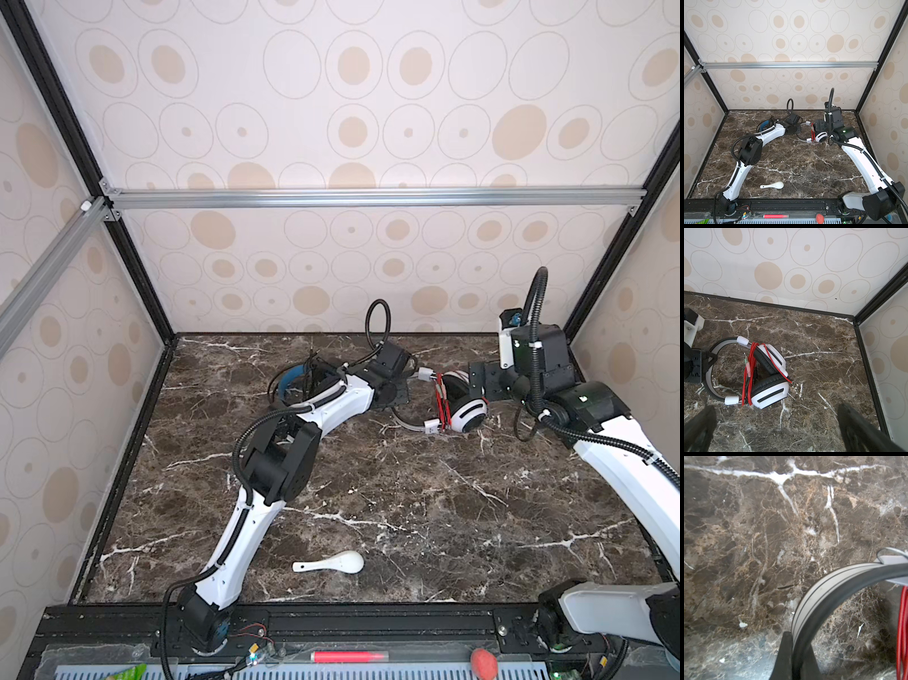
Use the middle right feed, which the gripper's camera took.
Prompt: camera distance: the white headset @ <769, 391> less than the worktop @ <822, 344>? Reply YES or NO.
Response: YES

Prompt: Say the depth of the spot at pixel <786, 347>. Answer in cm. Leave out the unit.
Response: 44.4

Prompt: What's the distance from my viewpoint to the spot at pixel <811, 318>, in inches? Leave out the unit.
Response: 21.0

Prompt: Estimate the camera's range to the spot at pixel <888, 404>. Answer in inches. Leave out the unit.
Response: 18.4

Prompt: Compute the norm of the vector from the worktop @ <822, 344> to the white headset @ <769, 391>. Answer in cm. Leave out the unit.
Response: 28.2

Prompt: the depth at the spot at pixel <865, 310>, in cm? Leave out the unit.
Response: 57.4

